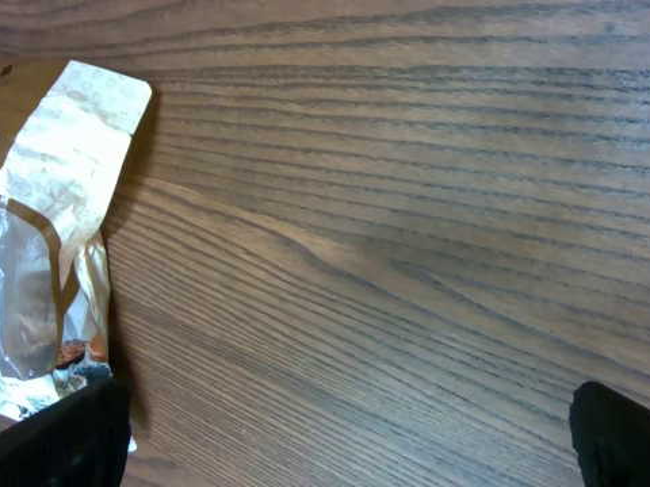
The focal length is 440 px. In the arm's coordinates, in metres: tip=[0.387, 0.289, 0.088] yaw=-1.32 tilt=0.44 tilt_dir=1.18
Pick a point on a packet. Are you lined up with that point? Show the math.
Packet: at (38, 115)
Spot straight below the gripper: (443, 290)
Offset right in the image ≈ -0.185 m
Offset up in the image ≈ 0.073 m
Image right, in the arm's axes = (cos(yaw), sin(yaw)) = (cos(-1.32), sin(-1.32)) = (0.248, -0.969)
Image up, in the arm's axes = (-sin(yaw), cos(yaw)) = (0.969, 0.248)
Move = offset right · image right + offset up · image up = -0.185 · (0.248, -0.969) + 0.073 · (0.969, 0.248) = (0.025, 0.197) m
Goal = tip + move = (0.387, 0.289) + (0.025, 0.197) = (0.412, 0.486) m
Distance to move = √(0.025² + 0.197²) = 0.199 m
Lined up (within 0.02 m)? 0.199 ≥ 0.02, so no
